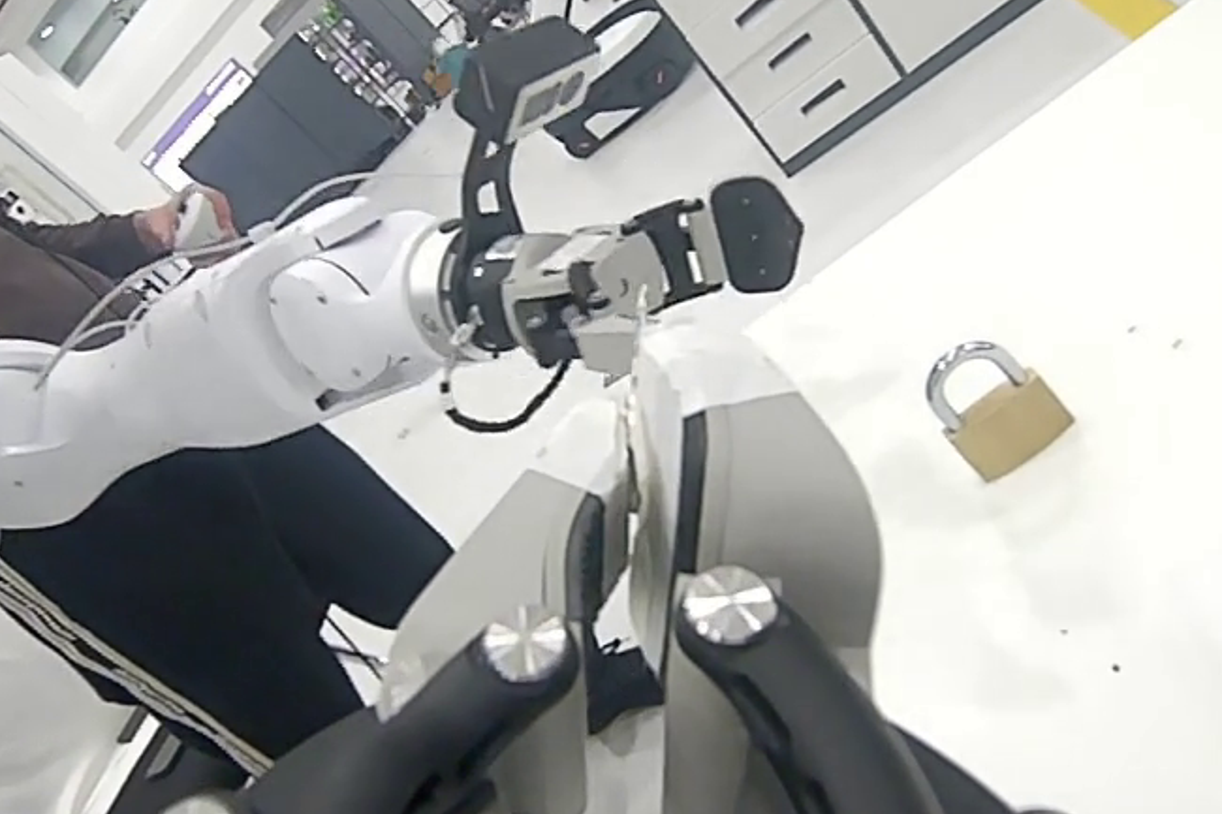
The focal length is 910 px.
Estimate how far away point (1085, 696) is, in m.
0.293
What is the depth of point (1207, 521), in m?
0.299
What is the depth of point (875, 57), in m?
1.960
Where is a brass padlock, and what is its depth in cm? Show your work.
Pixel: (1018, 416)
Edge pixels: (949, 438), (1031, 372)
Span in the image = sqrt((1031 - 949)^2 + (438 - 372)^2) = 105 px
Real span: about 4.1 cm
Distance = focal length * real span / span in the image = 910 * 4.1 / 105 = 35.5 cm
